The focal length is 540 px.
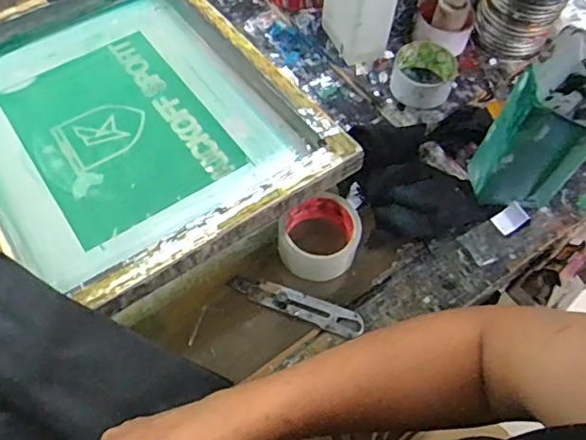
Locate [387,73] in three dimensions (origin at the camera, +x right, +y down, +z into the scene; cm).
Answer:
(13.3, -20.5, 76.1)

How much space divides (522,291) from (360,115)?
12.37 inches

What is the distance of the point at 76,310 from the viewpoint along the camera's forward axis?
1.615 ft

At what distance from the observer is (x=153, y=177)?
2.113 ft

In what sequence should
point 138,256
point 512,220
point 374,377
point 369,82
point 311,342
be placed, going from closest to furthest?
point 374,377 < point 138,256 < point 311,342 < point 512,220 < point 369,82

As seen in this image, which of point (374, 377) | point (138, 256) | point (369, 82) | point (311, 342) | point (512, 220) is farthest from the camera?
point (369, 82)

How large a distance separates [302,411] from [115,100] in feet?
1.638

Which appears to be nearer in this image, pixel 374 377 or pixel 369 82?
pixel 374 377

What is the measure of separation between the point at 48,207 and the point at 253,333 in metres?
0.276

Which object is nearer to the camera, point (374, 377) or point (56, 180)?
point (374, 377)

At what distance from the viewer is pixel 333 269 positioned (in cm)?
62.9

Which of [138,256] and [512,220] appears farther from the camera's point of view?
[512,220]

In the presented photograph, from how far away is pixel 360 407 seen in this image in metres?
0.402

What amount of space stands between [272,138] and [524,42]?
1.268 feet

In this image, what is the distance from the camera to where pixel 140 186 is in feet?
2.091

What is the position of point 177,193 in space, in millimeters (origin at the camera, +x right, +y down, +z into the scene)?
(-135, -31, 635)

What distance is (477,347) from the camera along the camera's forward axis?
40.2 cm

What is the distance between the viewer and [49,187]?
2.085 ft

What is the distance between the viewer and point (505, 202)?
668mm

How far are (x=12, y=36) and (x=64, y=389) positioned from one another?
53.9 cm

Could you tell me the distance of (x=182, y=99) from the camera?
2.336 ft

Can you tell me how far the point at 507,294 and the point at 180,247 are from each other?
441 millimetres

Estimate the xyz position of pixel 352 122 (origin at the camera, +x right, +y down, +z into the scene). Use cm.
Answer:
(8.1, -13.1, 73.5)
